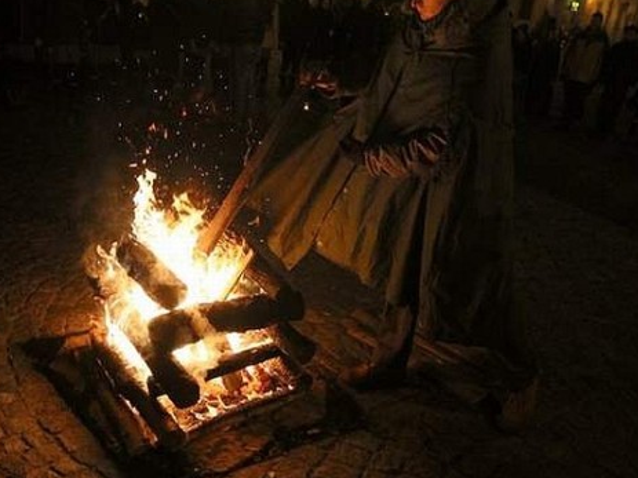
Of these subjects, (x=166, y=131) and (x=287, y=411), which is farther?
(x=166, y=131)

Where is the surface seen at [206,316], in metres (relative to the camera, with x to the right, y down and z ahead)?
(-0.62, 0.42, 3.84)

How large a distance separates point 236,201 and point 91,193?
142 inches

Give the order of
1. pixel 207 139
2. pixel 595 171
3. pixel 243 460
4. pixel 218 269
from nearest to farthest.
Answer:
pixel 243 460, pixel 218 269, pixel 207 139, pixel 595 171

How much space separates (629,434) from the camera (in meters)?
4.59

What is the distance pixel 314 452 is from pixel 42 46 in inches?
322

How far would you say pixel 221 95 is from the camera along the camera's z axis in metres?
12.1

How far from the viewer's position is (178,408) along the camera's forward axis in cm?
365

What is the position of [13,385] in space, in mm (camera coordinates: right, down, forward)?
(-1768, 843, 4062)

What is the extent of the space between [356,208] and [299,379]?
107 cm

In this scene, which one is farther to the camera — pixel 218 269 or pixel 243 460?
pixel 218 269

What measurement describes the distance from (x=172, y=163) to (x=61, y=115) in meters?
1.91

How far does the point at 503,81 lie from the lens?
3.66 metres

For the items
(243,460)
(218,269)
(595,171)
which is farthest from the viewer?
(595,171)

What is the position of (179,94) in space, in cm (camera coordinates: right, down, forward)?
(-231, -240, 1155)

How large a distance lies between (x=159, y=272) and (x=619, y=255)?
583cm

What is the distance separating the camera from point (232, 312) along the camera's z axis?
3.92 metres

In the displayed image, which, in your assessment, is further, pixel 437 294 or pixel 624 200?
pixel 624 200

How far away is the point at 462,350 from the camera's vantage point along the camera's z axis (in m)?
4.75

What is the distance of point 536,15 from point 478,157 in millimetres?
35206

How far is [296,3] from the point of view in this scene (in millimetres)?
13447

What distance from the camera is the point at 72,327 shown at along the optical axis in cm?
475

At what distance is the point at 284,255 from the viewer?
4.30 meters
